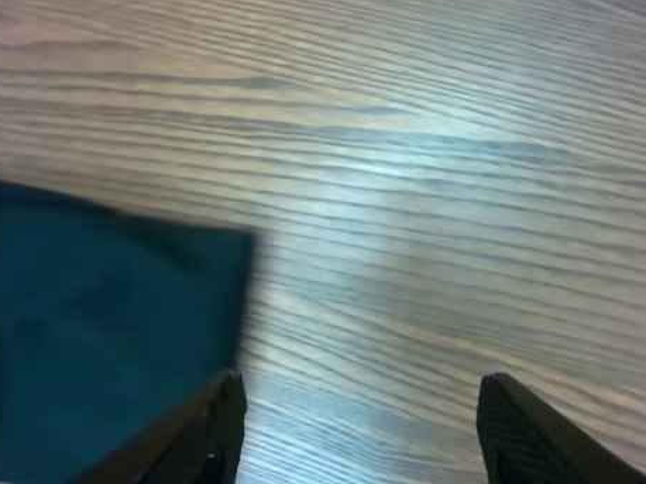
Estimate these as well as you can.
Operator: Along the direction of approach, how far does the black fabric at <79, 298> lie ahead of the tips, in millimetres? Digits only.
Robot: 173
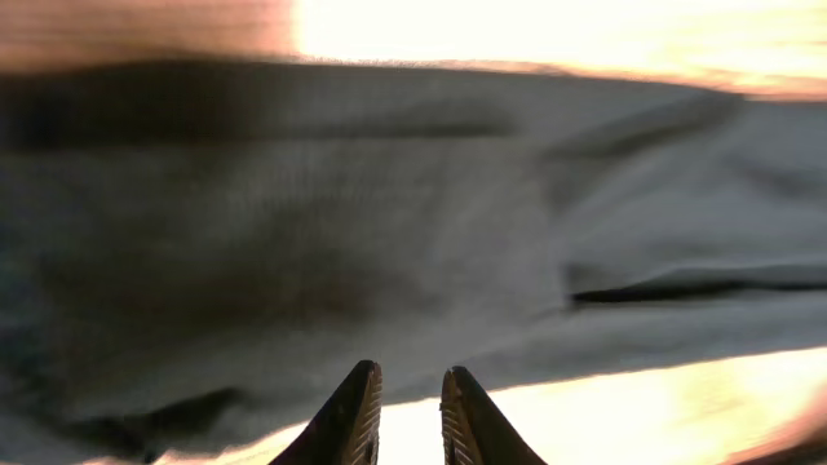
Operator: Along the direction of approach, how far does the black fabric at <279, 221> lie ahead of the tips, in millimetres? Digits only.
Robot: 86
